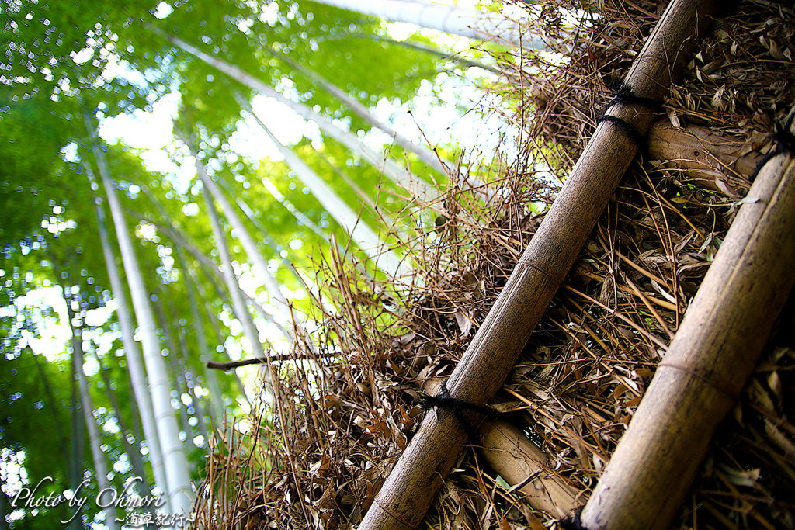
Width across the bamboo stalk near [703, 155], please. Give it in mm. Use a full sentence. The bamboo stalk near [703, 155] has a width of 55mm.
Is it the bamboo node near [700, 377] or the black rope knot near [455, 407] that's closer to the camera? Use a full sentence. The bamboo node near [700, 377] and the black rope knot near [455, 407] differ in depth, and the closer of them is the bamboo node.
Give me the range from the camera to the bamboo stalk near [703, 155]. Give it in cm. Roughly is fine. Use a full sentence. The camera is separated from the bamboo stalk near [703, 155] by 51cm.
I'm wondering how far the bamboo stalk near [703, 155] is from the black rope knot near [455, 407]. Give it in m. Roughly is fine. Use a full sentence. The direct distance between the black rope knot near [455, 407] and the bamboo stalk near [703, 155] works out to 0.35m.
